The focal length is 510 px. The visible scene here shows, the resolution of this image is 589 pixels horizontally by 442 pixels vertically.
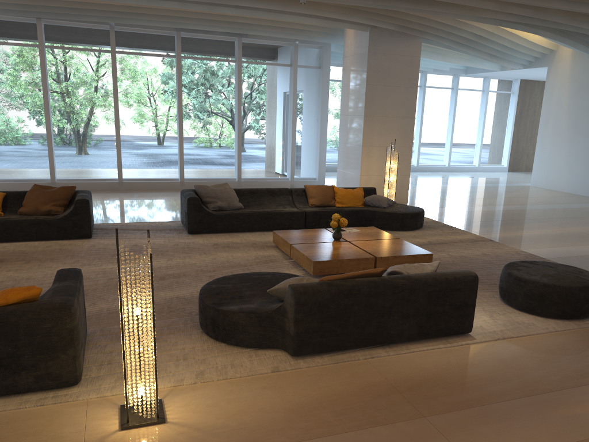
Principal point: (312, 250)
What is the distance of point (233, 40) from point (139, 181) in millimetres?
3939

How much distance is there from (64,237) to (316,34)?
744cm

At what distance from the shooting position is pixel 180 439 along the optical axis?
292 cm

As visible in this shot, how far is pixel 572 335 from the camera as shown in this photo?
460 cm

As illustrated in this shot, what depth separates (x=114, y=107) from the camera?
1120 cm

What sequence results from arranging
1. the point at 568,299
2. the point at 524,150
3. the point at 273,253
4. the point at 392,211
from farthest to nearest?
the point at 524,150 → the point at 392,211 → the point at 273,253 → the point at 568,299

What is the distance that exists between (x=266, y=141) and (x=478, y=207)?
5.37 meters

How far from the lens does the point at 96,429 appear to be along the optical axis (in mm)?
2983

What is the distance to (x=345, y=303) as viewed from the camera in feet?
12.8

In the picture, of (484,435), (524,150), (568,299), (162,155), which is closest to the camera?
(484,435)

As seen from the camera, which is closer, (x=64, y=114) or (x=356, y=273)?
(x=356, y=273)

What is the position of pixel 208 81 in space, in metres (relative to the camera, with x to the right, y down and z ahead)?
(-2.43, -3.96, 11.97)

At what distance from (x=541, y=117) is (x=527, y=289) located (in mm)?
12204

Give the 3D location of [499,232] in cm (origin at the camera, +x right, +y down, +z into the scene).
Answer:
(326, -32, 888)

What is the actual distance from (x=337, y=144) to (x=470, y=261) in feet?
37.8

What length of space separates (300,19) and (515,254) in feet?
18.8

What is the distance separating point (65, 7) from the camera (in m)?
10.0

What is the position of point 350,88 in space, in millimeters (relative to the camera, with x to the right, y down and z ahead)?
(836, -3579, 11268)

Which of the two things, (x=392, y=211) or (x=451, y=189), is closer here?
(x=392, y=211)

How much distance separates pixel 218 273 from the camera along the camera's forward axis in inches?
233

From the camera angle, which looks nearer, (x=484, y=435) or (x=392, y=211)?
(x=484, y=435)

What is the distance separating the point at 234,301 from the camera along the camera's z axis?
13.9 ft

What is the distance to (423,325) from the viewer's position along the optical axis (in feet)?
13.9
